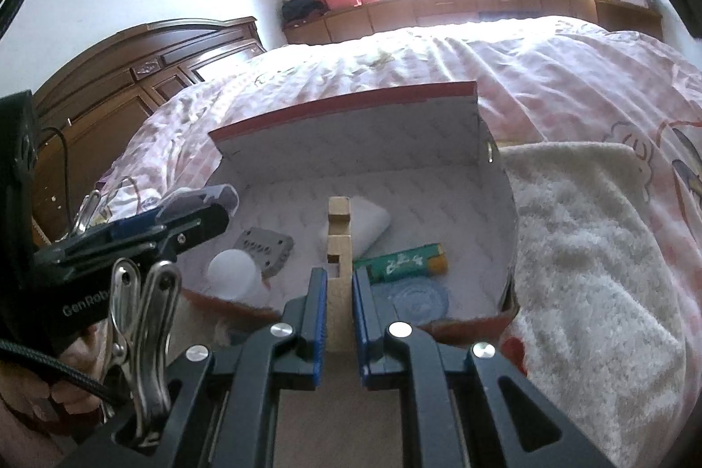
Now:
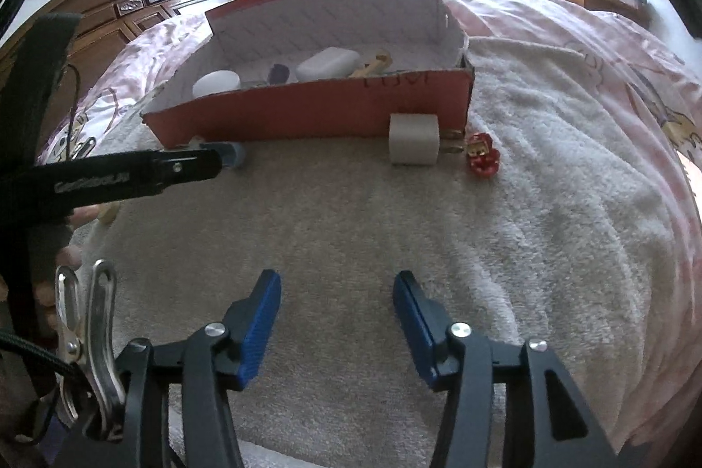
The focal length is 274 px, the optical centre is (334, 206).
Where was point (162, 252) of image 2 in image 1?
hidden
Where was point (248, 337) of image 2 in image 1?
on the gripper
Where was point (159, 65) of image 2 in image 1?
[179, 149]
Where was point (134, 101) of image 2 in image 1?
[156, 192]
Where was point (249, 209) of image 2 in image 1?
[286, 409]
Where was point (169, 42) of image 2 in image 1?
[187, 120]
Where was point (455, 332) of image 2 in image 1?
on the gripper
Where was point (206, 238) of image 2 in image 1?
hidden
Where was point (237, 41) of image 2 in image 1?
[251, 164]
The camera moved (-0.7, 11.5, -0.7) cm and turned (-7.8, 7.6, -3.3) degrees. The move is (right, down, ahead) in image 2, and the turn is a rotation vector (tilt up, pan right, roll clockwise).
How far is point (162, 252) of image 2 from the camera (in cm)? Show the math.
Same point in image 1: hidden, so can't triangulate
Depth ≈ 16.3 cm
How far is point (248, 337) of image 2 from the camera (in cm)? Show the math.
Same point in image 1: it moves with the camera, so can't triangulate
Depth ≈ 7.3 cm
